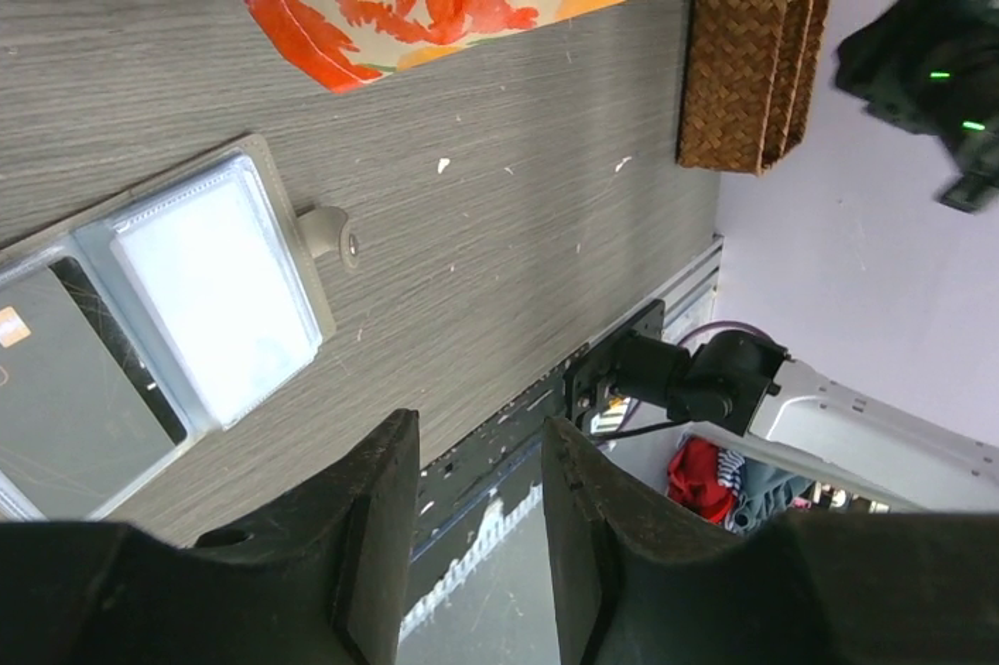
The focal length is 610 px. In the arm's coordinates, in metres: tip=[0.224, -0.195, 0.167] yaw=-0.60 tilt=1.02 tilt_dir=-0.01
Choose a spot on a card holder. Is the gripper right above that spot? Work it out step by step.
Card holder: at (102, 339)
Spot straight below the gripper: (178, 307)
Offset right in the image ≈ -0.027 m
Offset up in the image ≈ -0.005 m
Image right, in the arm's axes = (cos(yaw), sin(yaw)) = (cos(-0.60), sin(-0.60)) = (0.825, -0.565)
Image up, in the arm's axes = (-sin(yaw), cos(yaw)) = (0.565, 0.825)
Move = offset right * image right + offset up * image up = -0.027 * (0.825, -0.565) + (-0.005) * (0.565, 0.825) = (-0.025, 0.011) m
Target = tip + move = (0.224, -0.195) + (-0.025, 0.011) = (0.199, -0.184) m
Length of the move = sqrt((-0.025)^2 + 0.011^2) = 0.027 m
Lined up (within 0.02 m)? 0.027 >= 0.02, so no
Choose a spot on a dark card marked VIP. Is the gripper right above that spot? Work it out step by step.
Dark card marked VIP: at (28, 383)
Spot straight below the gripper: (178, 307)
Offset right in the image ≈ -0.051 m
Offset up in the image ≈ -0.013 m
Image right, in the arm's axes = (cos(yaw), sin(yaw)) = (cos(-0.60), sin(-0.60)) = (0.825, -0.565)
Image up, in the arm's axes = (-sin(yaw), cos(yaw)) = (0.565, 0.825)
Move = offset right * image right + offset up * image up = -0.051 * (0.825, -0.565) + (-0.013) * (0.565, 0.825) = (-0.049, 0.018) m
Target = tip + move = (0.224, -0.195) + (-0.049, 0.018) = (0.175, -0.177) m
Length of the move = sqrt((-0.049)^2 + 0.018^2) = 0.052 m
Lined up (within 0.02 m)? 0.052 >= 0.02, so no
